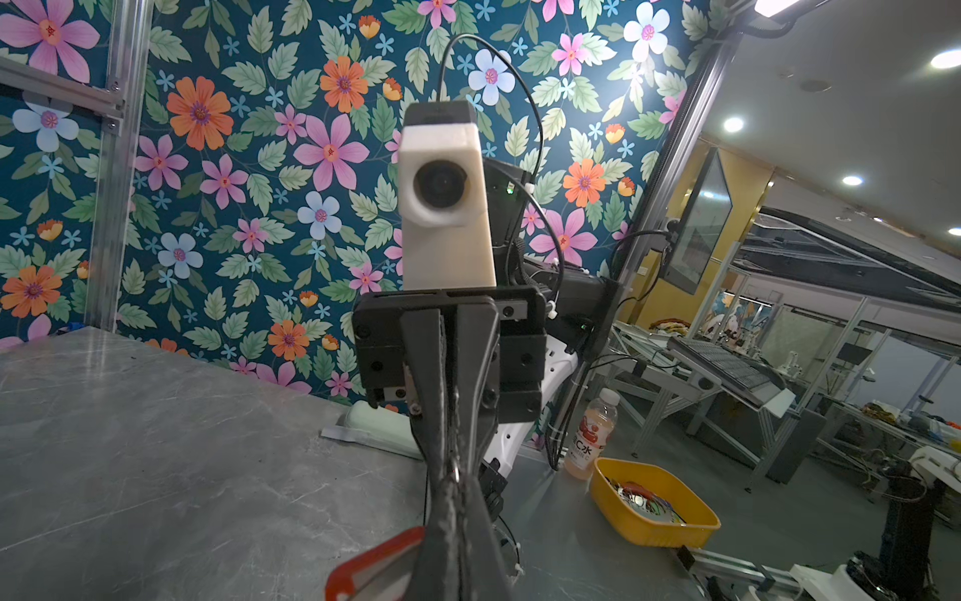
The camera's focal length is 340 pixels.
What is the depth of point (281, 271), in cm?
71.5
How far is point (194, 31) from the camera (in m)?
0.610
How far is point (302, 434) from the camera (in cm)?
59.6
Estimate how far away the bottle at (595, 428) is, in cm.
72.0
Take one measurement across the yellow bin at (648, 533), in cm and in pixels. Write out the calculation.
Physical size ≈ 25.6 cm
Edge pixels: (591, 496), (716, 515)
Size in the image = √((716 − 591)² + (515 − 496)²) = 126 px
